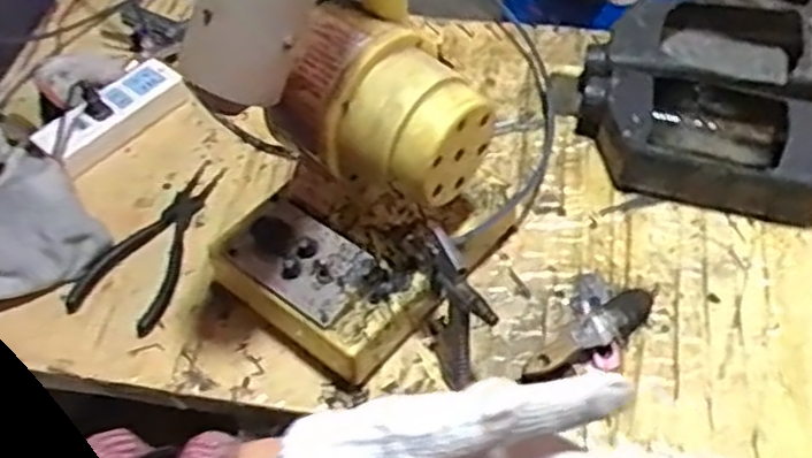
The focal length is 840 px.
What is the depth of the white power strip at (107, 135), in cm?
84.1
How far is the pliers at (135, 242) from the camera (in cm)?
75.8
